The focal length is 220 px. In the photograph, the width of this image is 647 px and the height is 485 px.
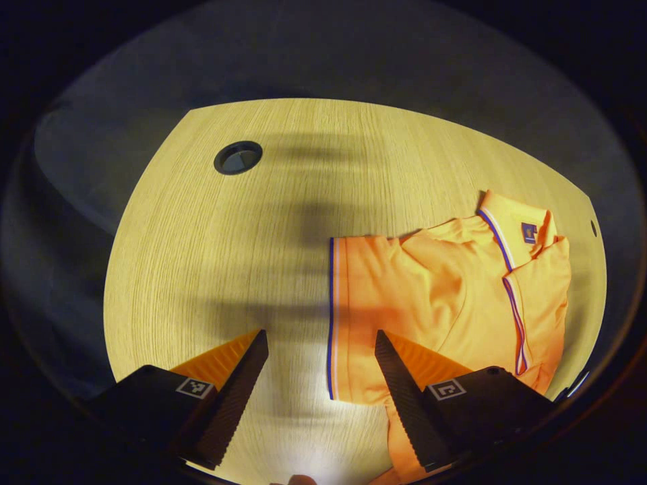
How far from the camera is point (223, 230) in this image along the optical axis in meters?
0.192

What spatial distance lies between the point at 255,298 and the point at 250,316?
0.063 feet

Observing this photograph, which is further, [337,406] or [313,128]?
[313,128]

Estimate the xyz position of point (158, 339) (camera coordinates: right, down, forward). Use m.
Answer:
(-0.174, 0.114, 0.154)

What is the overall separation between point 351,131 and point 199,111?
0.836ft

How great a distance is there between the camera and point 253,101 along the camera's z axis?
25.0 centimetres

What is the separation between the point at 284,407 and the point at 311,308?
12.4 centimetres

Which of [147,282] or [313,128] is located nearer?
[147,282]

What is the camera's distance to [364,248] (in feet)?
0.625

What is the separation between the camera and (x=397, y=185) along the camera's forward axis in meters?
0.211

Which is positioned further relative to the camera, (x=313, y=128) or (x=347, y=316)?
(x=313, y=128)

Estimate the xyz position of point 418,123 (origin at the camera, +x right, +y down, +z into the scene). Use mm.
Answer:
(136, -195, 244)

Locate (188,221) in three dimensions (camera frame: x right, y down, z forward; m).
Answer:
(-0.142, -0.026, 0.194)

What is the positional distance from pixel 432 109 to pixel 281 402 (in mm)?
462

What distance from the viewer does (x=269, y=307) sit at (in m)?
0.173

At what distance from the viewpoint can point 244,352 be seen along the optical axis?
4.46 inches

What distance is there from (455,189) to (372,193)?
10.9 centimetres

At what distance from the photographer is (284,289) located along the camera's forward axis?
17.9 centimetres

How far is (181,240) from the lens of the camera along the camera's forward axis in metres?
0.187

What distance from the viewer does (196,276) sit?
0.583 ft

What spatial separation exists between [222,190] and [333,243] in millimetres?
133
